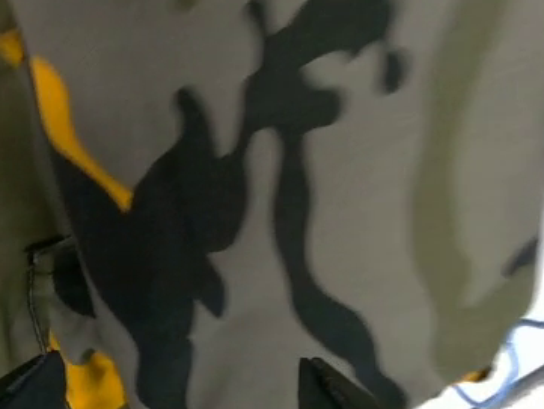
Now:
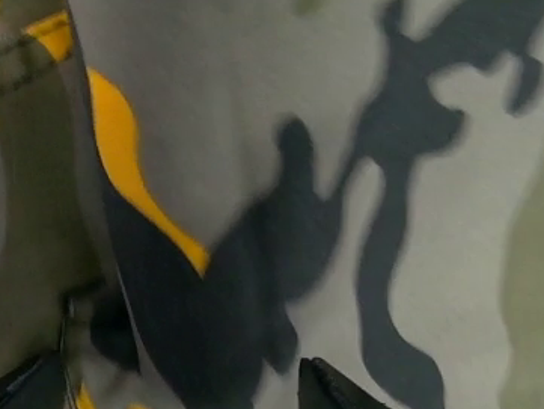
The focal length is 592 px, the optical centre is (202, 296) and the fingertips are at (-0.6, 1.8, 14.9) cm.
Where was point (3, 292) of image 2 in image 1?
out of view
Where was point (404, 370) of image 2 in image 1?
[334, 324]
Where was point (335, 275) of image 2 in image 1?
[253, 232]
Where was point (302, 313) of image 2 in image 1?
[229, 264]
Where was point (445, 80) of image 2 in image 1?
[316, 67]
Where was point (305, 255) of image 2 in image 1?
[215, 204]
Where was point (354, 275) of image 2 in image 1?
[272, 234]
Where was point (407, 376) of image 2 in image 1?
[338, 330]
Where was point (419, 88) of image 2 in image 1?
[294, 74]
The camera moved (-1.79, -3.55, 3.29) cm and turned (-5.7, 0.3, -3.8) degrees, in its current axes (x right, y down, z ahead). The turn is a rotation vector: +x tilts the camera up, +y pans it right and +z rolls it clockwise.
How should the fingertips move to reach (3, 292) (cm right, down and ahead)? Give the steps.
Same point in image 1: out of view, so can't triangulate
Estimated depth ≈ 14.0 cm
Right of the camera = (x - centre x) · depth / focal length = (3 - 202) · 14.0 / 592 = -4.7 cm
Down from the camera = (y - centre y) · depth / focal length = (292 - 296) · 14.0 / 592 = -0.1 cm
Offset = (right, down, depth) - fingertips = (-4.7, -0.1, 14.0) - (-0.6, 1.8, 14.9) = (-4.1, -1.9, -0.9) cm
If I closed now, would that point be between the fingertips? no
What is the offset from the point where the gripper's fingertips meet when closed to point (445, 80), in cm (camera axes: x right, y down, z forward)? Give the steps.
Same point in image 1: (316, 67)
Lens distortion: small
With the camera's turn undone = (316, 67) rotated by (5.7, -0.3, 3.8) degrees = (335, 5)
Shift in x = 335 - 445 = -110 px
Pixels from centre = 335 - 202 = 133 px
Depth = (focal length · move right - pixels from centre · move ahead) / shift = (592 · (-1.79) - 133 · 3.29) / (-110) = (-1059.68 - 437.57) / (-110) = -1497.25 / (-110) = 13.6 cm
Right of the camera = (x - centre x) · depth / focal length = (445 - 202) · 13.6 / 592 = 5.6 cm
Down from the camera = (y - centre y) · depth / focal length = (80 - 296) · 13.6 / 592 = -5.0 cm
Offset = (right, down, depth) - fingertips = (5.6, -5.0, 13.6) - (-0.6, 1.8, 14.9) = (6.2, -6.8, -1.3) cm
If I closed now, would that point be between the fingertips? no
